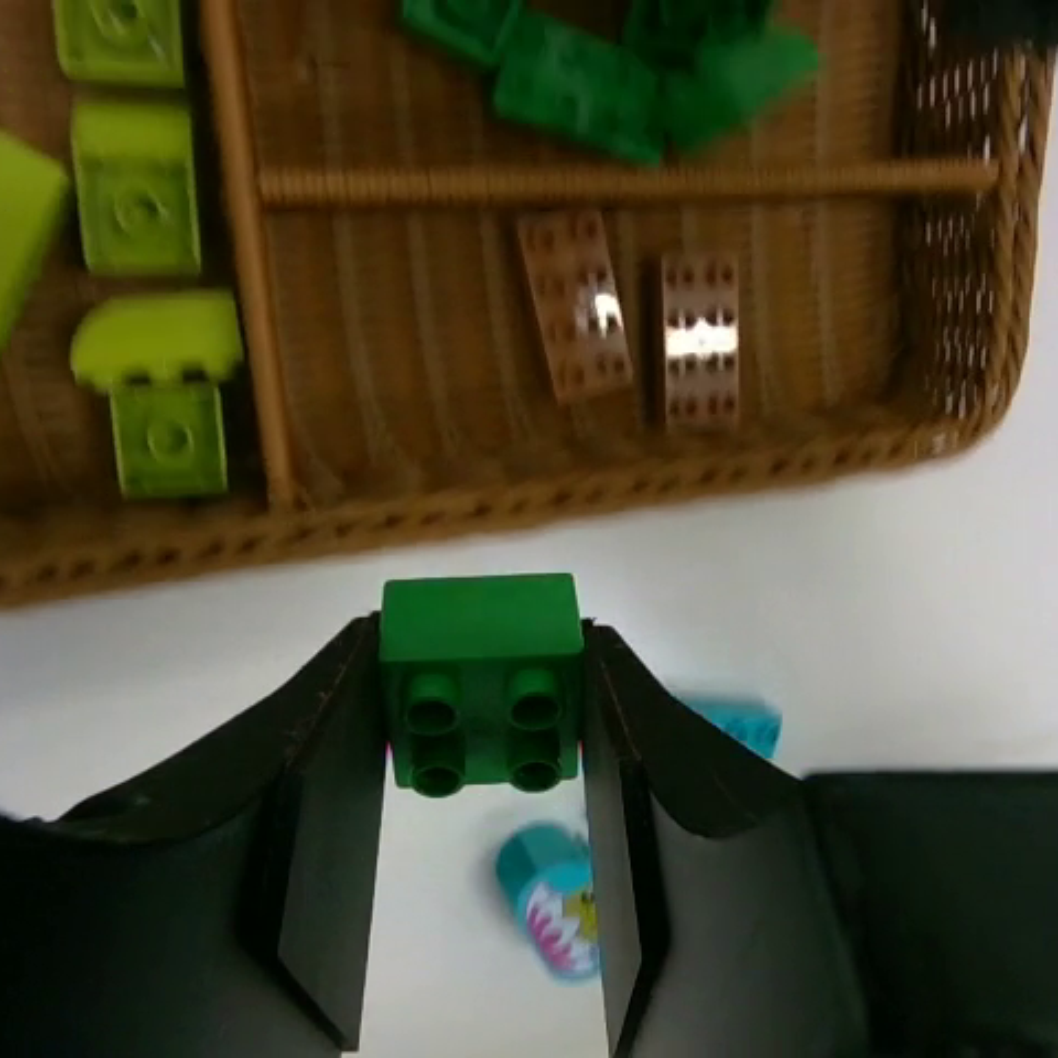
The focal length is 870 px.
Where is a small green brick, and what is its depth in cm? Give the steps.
Pixel: (133, 148)
Edge pixels: (131, 104), (140, 273)
Size in the image = sqrt((140 - 131)**2 + (273 - 104)**2) = 169 px
Real size ~ 4.7 cm
Depth = focal length * real size / size in the image = 870 * 4.7 / 169 = 24.2 cm
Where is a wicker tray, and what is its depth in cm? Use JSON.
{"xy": [873, 210], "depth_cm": 34.7}
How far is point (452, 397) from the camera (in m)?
0.313
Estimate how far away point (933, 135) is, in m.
0.327
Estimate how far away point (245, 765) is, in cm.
8.4
